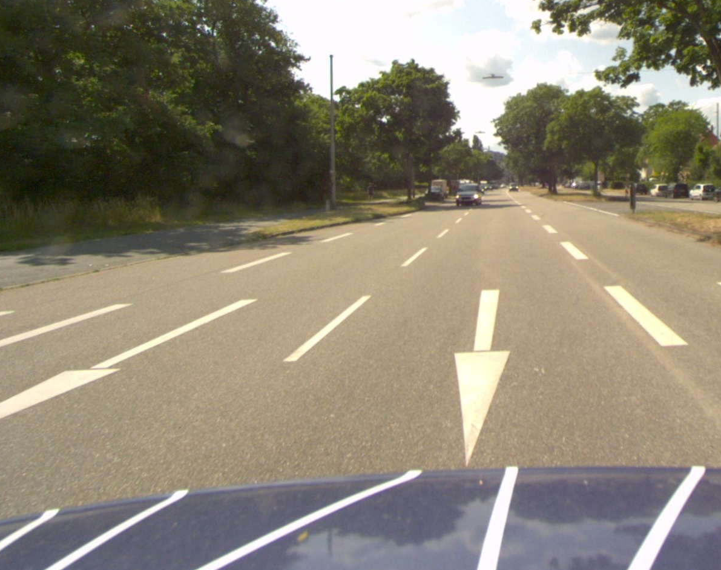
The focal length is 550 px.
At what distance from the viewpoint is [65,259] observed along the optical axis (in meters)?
16.4

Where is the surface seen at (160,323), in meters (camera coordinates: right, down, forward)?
(-2.46, 0.43, 8.49)

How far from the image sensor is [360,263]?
1298 cm

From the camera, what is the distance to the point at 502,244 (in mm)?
14627

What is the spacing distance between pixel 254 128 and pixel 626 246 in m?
33.7

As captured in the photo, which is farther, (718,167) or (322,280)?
(718,167)

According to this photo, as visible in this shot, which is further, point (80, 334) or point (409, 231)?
point (409, 231)

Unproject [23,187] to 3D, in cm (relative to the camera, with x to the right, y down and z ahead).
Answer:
(-1161, -380, 2380)

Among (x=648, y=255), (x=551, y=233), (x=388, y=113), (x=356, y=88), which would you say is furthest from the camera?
(x=356, y=88)

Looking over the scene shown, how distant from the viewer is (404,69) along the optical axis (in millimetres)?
42461

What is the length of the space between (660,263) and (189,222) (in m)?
22.0

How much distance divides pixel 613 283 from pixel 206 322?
5816 mm

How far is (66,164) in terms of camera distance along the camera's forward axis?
1004 inches

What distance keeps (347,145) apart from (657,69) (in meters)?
31.2

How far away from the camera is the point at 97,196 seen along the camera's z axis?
2941cm

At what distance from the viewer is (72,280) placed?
1345cm

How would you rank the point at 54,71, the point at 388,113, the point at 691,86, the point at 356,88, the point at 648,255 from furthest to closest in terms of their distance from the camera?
the point at 356,88
the point at 388,113
the point at 54,71
the point at 691,86
the point at 648,255

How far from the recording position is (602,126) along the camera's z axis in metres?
42.1

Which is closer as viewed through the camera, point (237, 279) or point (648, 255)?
point (648, 255)

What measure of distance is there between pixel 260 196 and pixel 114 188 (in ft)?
32.7

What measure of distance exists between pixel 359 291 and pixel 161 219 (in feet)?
65.1

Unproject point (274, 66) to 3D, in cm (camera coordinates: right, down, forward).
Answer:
(-546, -1455, 3782)

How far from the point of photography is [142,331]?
806 centimetres
